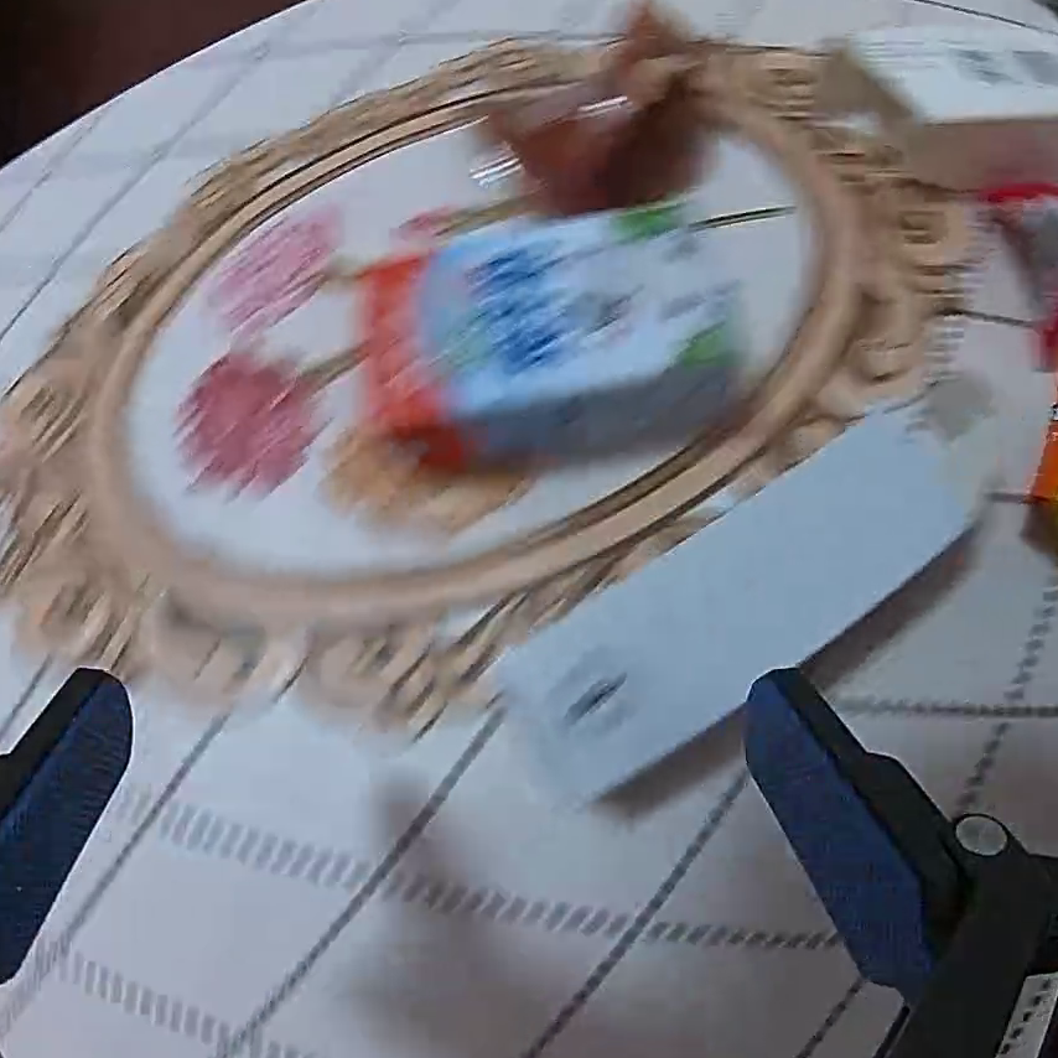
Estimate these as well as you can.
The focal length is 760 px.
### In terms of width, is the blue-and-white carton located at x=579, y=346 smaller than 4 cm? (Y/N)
N

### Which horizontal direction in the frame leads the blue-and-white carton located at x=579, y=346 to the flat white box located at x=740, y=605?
right

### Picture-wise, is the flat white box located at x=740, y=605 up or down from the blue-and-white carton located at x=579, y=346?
down

